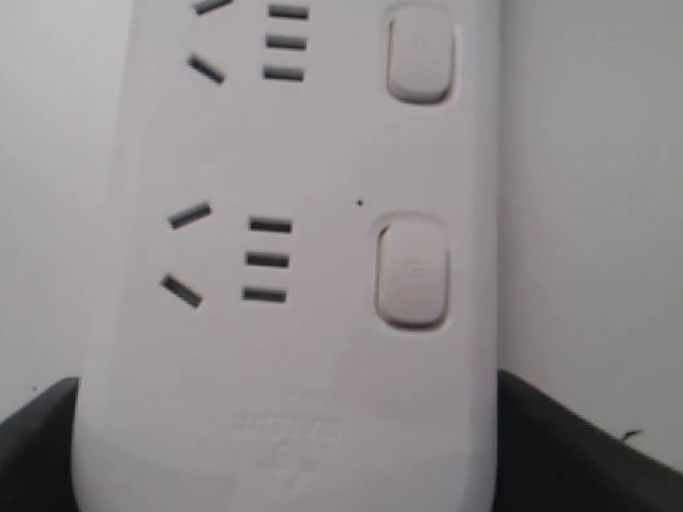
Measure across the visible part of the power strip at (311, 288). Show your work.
Real span ≈ 6.9 cm
Edges: (100, 287), (495, 290)
Span in pixels = √((495 - 100)² + (290 - 287)²) = 395 px
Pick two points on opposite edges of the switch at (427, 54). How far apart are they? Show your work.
Real span ≈ 1.2 cm
Edges: (390, 54), (453, 54)
Span in pixels = 453 - 390 = 63 px
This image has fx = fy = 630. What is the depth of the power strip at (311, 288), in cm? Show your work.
Depth = focal length · real span / span in pixels = 630 · 6.9 / 395 = 11.0 cm
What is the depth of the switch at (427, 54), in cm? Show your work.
Depth = focal length · real span / span in pixels = 630 · 1.2 / 63 = 12.0 cm
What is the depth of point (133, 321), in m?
0.105
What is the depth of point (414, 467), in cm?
10.2
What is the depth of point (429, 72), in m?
0.119
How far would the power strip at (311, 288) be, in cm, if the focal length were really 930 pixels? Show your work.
Depth = focal length · real span / span in pixels = 930 · 6.9 / 395 = 16.2 cm
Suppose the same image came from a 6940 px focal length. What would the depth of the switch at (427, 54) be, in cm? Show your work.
Depth = focal length · real span / span in pixels = 6940 · 1.2 / 63 = 132.2 cm
